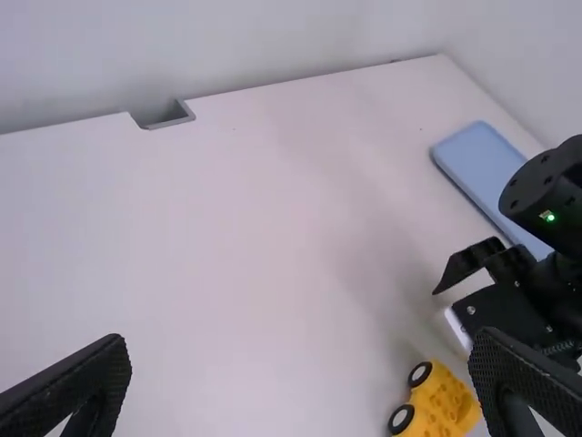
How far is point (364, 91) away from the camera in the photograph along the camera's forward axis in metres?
0.611

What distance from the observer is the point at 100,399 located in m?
0.082

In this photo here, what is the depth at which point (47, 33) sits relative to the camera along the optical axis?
286 mm

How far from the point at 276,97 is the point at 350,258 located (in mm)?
252

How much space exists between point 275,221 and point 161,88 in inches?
8.19

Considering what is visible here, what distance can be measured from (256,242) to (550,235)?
0.237m

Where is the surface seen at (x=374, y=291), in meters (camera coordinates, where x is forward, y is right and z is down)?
(0.376, 0.080, 0.074)

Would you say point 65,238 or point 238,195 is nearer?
point 65,238

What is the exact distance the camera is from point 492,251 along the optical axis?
0.346m

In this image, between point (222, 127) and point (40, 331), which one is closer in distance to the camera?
point (40, 331)

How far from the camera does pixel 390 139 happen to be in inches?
22.04

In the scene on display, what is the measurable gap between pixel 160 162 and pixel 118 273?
4.91 inches

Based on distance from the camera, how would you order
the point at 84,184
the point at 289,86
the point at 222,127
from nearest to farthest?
the point at 84,184
the point at 222,127
the point at 289,86

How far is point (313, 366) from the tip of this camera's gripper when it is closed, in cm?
22.6

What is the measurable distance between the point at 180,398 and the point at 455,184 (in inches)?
19.64

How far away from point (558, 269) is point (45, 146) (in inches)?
17.15

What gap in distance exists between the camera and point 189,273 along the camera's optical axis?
0.301 m

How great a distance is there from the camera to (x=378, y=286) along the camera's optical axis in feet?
1.256

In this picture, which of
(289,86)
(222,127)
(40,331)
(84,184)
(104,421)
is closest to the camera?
(104,421)

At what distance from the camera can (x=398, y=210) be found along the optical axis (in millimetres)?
469

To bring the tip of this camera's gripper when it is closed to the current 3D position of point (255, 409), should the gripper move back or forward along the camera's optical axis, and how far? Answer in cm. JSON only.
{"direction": "forward", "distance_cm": 17.0}

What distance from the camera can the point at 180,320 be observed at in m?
0.276

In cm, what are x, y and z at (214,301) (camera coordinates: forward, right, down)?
(29.6, -7.1, 6.7)

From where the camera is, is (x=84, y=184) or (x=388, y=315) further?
(x=388, y=315)

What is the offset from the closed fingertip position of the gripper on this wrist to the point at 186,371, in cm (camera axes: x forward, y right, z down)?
(16.4, -8.3, 7.5)

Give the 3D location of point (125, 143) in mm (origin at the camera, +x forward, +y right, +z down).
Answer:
(346, -170, -77)

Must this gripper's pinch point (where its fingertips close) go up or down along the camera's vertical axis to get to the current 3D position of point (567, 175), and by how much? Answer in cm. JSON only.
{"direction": "up", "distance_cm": 6.4}
